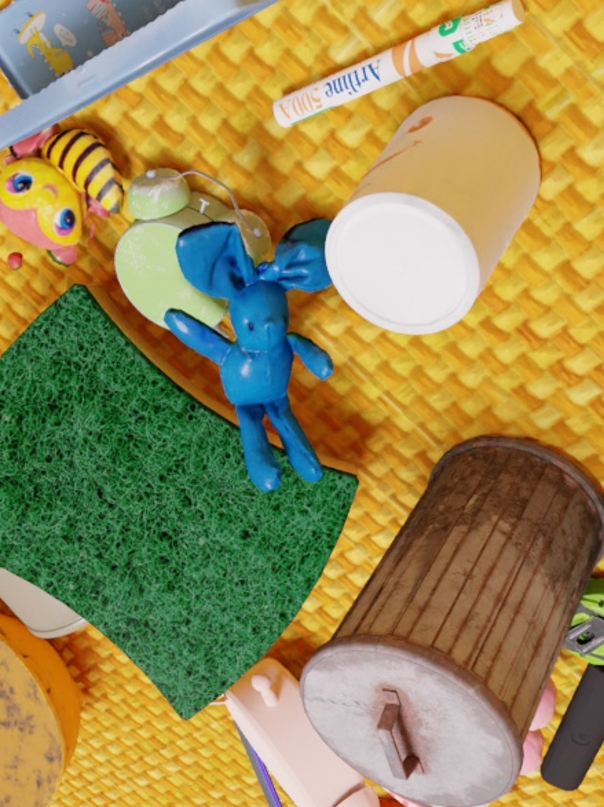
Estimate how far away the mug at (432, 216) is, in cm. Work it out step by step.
Edges: (505, 108), (364, 319)
True size ≈ 13.0 cm
Apparent size = sqrt((505 - 364)^2 + (319 - 108)^2) = 254 px
Focal length ≈ 1260 px
Depth = focal length * true size / apparent size = 1260 * 13.0 / 254 = 64.5 cm
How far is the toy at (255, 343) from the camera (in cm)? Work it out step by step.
Edges: (243, 239), (248, 474)
True size ≈ 13.8 cm
Apparent size = sqrt((248 - 243)^2 + (474 - 239)^2) = 235 px
Depth = focal length * true size / apparent size = 1260 * 13.8 / 235 = 74.0 cm
